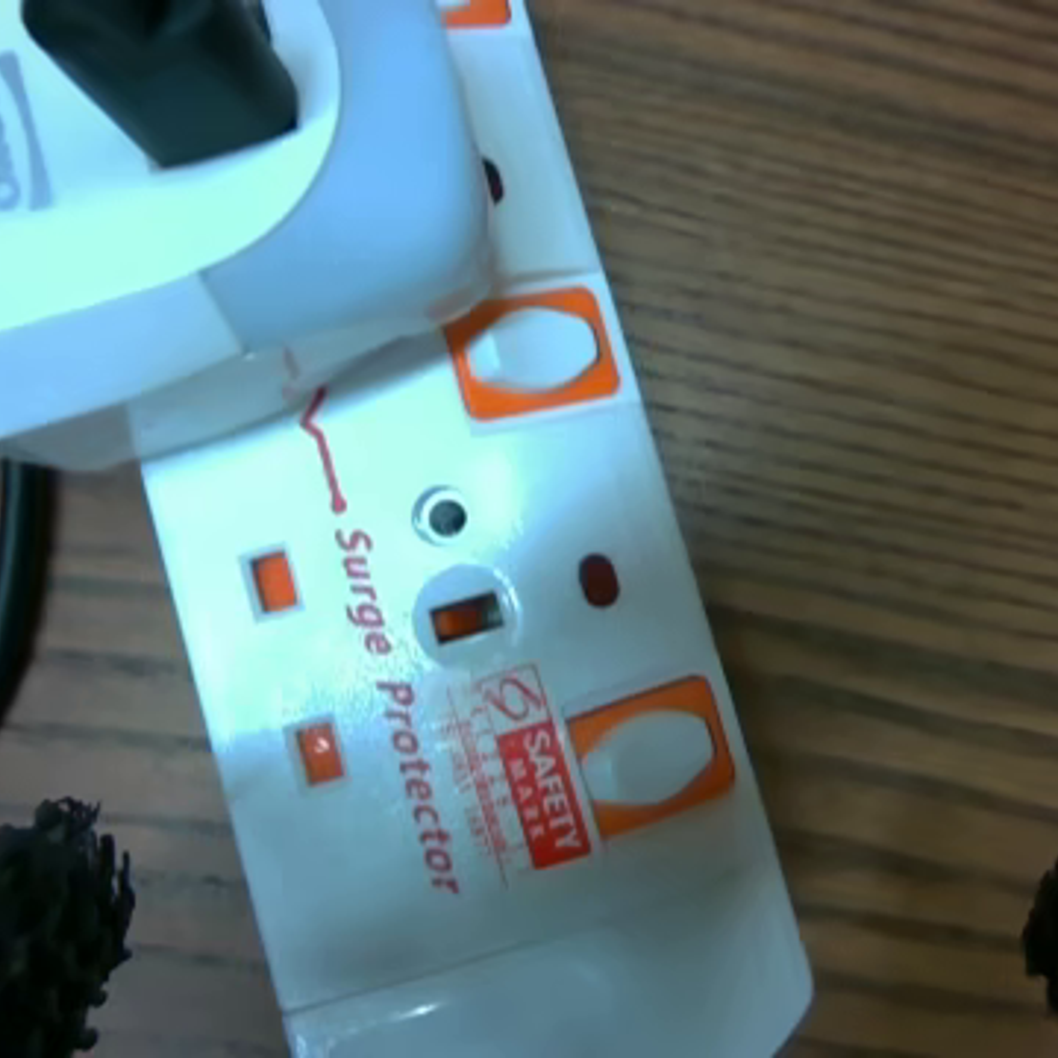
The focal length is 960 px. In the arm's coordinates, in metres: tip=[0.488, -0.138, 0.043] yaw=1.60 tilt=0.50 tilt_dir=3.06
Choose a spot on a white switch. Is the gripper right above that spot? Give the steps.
White switch: at (653, 750)
Where the gripper would land: (591, 818)
Error right in the image: about 0.008 m
Error up in the image: about 0.009 m
Image right, in the arm's axes = (cos(yaw), sin(yaw)) = (cos(1.60), sin(1.60)) = (-0.029, 1.000)
Image up, in the arm's axes = (-sin(yaw), cos(yaw)) = (-1.000, -0.029)
Move = error right * image right + error up * image up = 0.008 * (-0.029, 1.000) + 0.009 * (-1.000, -0.029) = (-0.009, 0.008) m
Target = tip + move = (0.488, -0.138) + (-0.009, 0.008) = (0.479, -0.130) m
Distance to move = sqrt((-0.009)^2 + 0.008^2) = 0.012 m
Lined up (within 0.02 m)? 0.012 < 0.02, so yes
